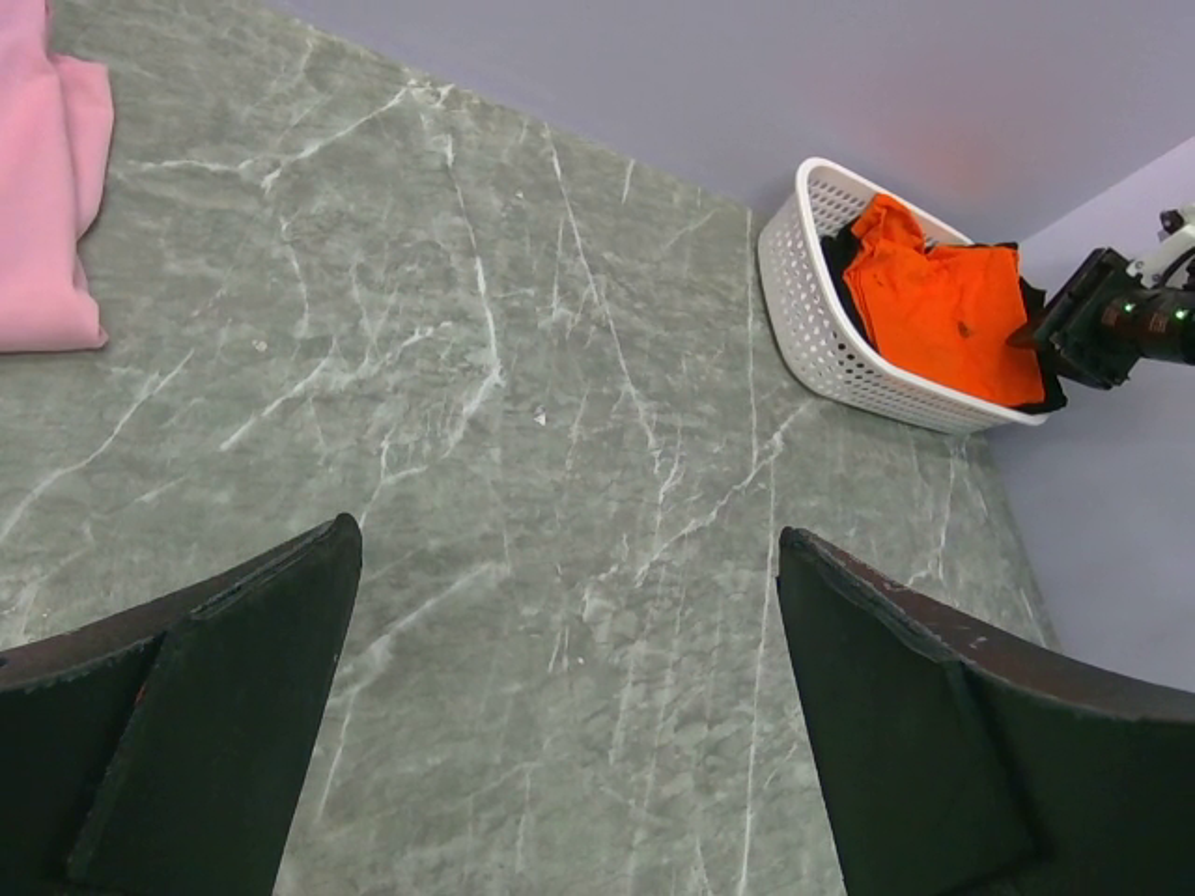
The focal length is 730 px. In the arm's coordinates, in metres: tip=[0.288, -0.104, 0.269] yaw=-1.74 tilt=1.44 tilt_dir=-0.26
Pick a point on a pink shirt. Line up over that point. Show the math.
Pink shirt: pixel (42, 187)
Going straight down, the gripper lands at: (276, 725)
Gap right in the image ≈ -0.165 m
Gap up in the image ≈ 0.220 m
Image right, in the arm's axes = (cos(yaw), sin(yaw)) = (cos(-1.74), sin(-1.74)) = (-0.168, -0.986)
Image up, in the arm's axes = (-sin(yaw), cos(yaw)) = (0.986, -0.168)
Move = gap right × image right + gap up × image up = -0.165 × (-0.168, -0.986) + 0.220 × (0.986, -0.168) = (0.245, 0.126) m
Goal = tip + move = (0.288, -0.104) + (0.245, 0.126) = (0.533, 0.022) m
Length of the move = √(0.245² + 0.126²) = 0.276 m
Lined up already (within 0.02 m)? 0.276 ≥ 0.02, so no
